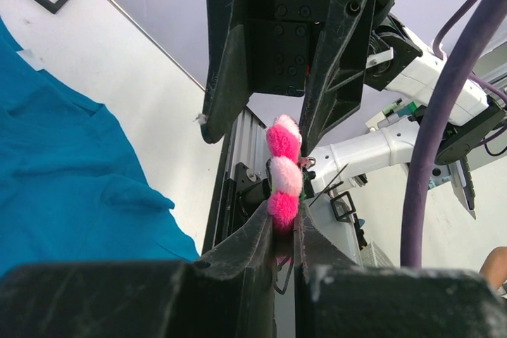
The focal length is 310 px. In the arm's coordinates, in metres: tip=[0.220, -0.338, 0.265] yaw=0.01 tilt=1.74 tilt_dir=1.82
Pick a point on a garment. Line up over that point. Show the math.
Garment: at (84, 213)
Spot straight below the gripper: below the picture
Offset right in the picture ≈ -0.040 m
Offset up in the picture ≈ 0.117 m
Picture right, in the arm's axes = (cos(yaw), sin(yaw)) = (cos(0.01), sin(0.01)) = (1.000, 0.010)
Picture up, in the arm's axes = (-sin(yaw), cos(yaw)) = (-0.010, 1.000)
Move = offset right × picture right + offset up × picture up = -0.040 × (1.000, 0.010) + 0.117 × (-0.010, 1.000) = (-0.041, 0.117) m
New position = tip + move = (0.220, -0.338) + (-0.041, 0.117) = (0.179, -0.221) m
Length of the move = √((-0.041)² + 0.117²) = 0.124 m
Already lined up (within 0.02 m)? 0.124 ≥ 0.02, so no
